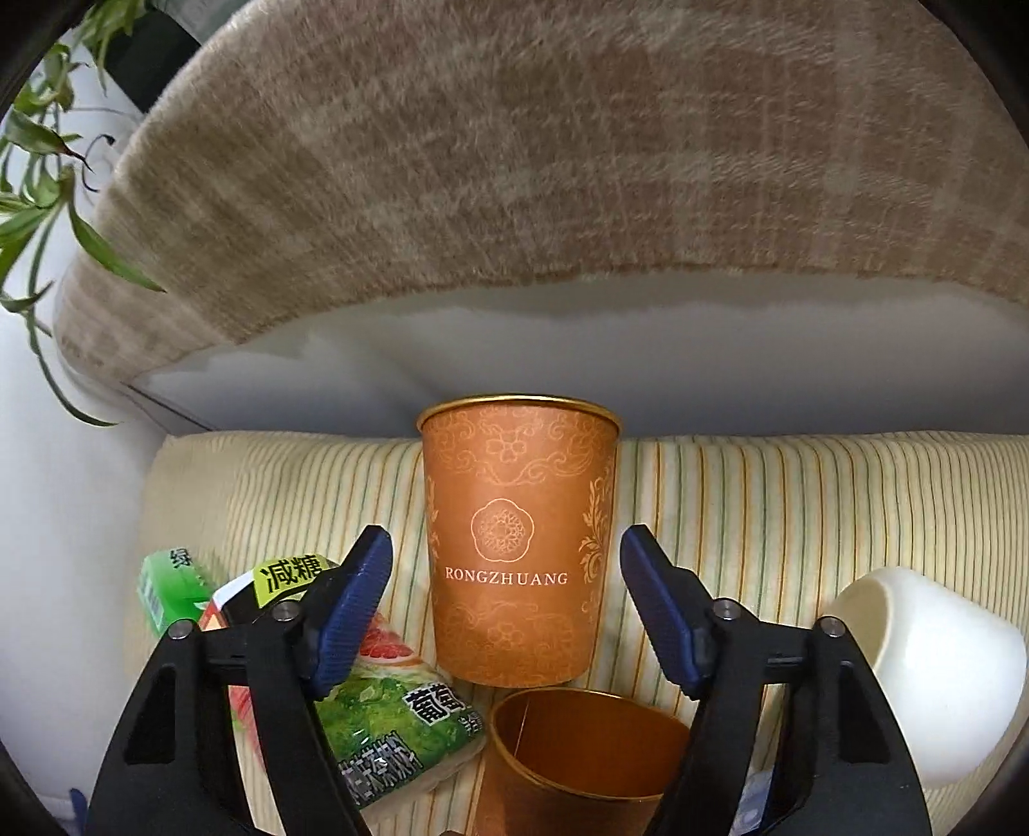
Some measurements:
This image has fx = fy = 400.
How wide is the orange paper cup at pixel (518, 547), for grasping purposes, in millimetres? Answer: The orange paper cup at pixel (518, 547): about 52 millimetres.
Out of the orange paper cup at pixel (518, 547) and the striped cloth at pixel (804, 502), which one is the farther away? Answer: The farther one is the striped cloth.
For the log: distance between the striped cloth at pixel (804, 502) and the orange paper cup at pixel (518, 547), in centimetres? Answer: Approximately 11.8 centimetres.
